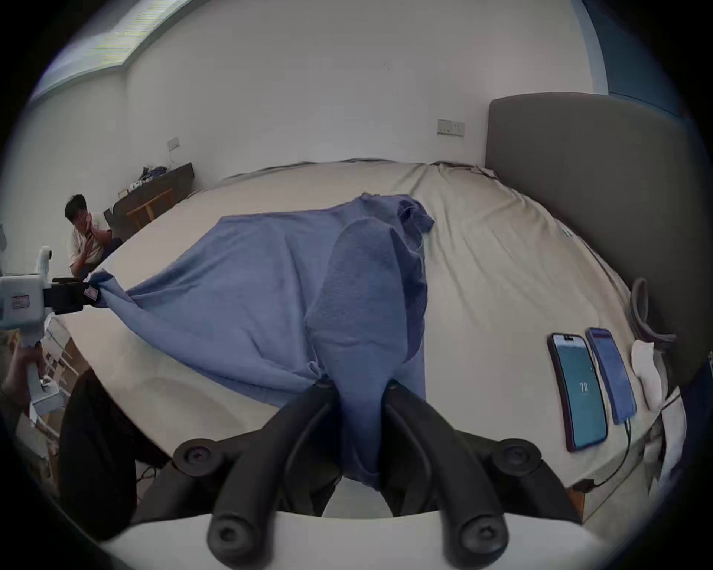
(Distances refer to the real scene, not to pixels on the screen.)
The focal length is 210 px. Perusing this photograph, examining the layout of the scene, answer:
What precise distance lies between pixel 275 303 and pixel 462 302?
0.820ft

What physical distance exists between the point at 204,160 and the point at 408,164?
1.607 meters

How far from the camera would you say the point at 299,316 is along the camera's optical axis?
248 mm

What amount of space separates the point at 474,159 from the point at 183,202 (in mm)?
1894

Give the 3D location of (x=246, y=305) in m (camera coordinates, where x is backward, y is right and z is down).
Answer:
(-0.267, -0.153, 0.028)

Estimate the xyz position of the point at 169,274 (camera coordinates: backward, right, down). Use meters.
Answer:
(-0.325, -0.386, -0.024)

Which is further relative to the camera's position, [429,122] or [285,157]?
[285,157]

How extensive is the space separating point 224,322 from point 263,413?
141mm

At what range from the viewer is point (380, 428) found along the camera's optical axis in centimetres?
8.2

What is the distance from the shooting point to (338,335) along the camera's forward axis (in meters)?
0.101

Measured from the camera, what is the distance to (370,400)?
0.280 feet

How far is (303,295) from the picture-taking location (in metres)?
0.278

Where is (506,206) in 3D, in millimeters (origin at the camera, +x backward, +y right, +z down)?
(-554, 498, -261)

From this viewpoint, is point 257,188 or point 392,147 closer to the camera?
point 257,188

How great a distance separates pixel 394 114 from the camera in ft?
3.267

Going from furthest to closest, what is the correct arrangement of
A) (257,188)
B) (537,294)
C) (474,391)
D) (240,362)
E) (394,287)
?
(257,188), (537,294), (240,362), (474,391), (394,287)

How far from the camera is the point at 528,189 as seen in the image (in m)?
0.662

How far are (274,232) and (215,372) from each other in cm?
32.4

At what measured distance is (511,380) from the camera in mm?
171

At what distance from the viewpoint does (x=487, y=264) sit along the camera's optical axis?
324 millimetres

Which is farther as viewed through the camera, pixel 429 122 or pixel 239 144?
pixel 239 144

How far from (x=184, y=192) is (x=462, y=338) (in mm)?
2121

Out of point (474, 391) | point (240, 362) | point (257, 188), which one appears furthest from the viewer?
point (257, 188)
